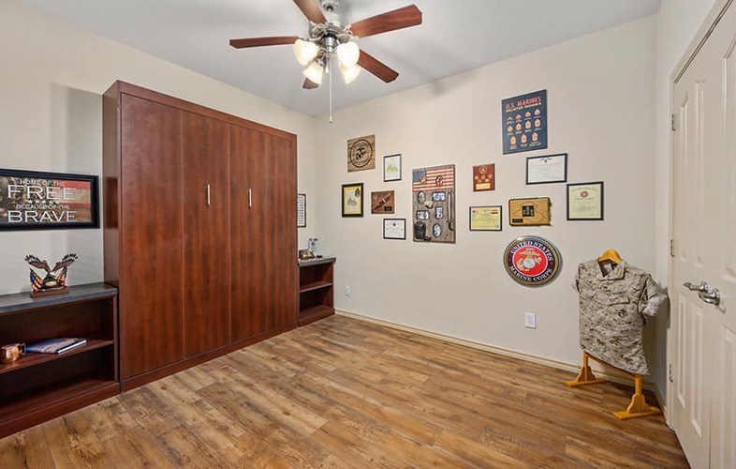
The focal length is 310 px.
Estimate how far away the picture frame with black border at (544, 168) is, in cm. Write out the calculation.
Edges: (525, 168), (567, 168)
Real size ≈ 34.6 cm
Apparent size = 567 − 525 = 42 px
Distance from the camera = focal length × real size / apparent size = 310 × 34.6 / 42 = 255.4 cm
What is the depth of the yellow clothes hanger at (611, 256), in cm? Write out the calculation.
Edges: (599, 256), (621, 259)
Real size ≈ 16.0 cm
Apparent size = √((621 − 599)² + (259 − 256)²) = 22 px
Distance from the camera = focal length × real size / apparent size = 310 × 16.0 / 22 = 225.5 cm
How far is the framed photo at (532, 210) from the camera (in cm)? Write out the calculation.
Edges: (508, 213), (551, 211)
Real size ≈ 37.2 cm
Apparent size = √((551 − 508)² + (213 − 211)²) = 43 px
Distance from the camera = focal length × real size / apparent size = 310 × 37.2 / 43 = 268.2 cm
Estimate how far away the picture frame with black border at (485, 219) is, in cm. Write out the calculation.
Edges: (469, 218), (502, 218)
Real size ≈ 30.9 cm
Apparent size = 502 − 469 = 33 px
Distance from the camera = focal length × real size / apparent size = 310 × 30.9 / 33 = 290.3 cm
